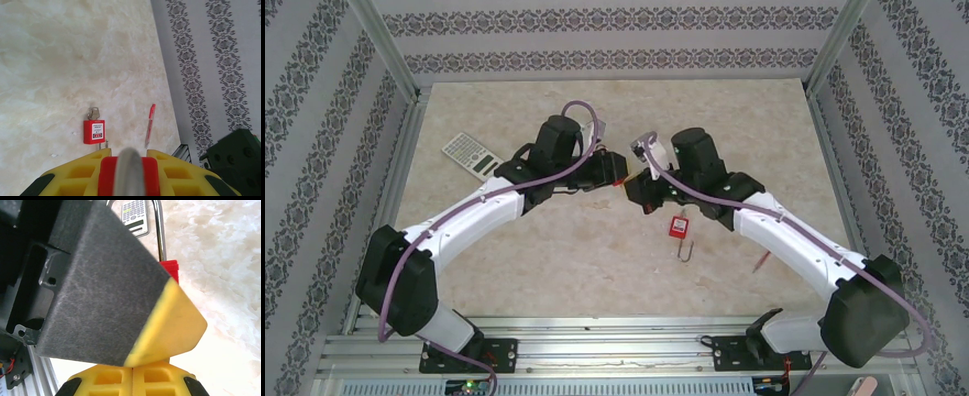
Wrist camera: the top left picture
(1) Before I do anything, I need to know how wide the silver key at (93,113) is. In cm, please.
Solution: 2.4 cm
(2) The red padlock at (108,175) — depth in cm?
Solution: 5.7 cm
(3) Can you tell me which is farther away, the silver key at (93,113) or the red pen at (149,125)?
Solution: The red pen
